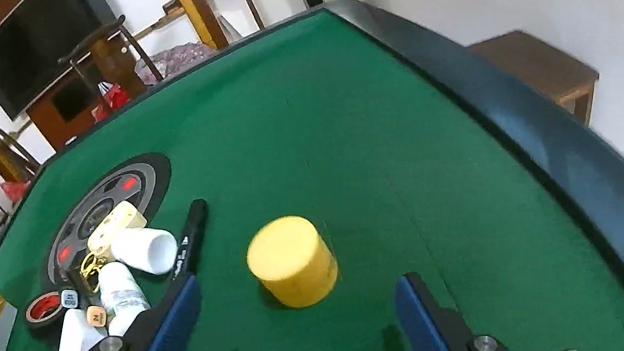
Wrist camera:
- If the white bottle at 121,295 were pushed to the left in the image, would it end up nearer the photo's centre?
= no
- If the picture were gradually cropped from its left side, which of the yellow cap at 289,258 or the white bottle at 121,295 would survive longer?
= the yellow cap
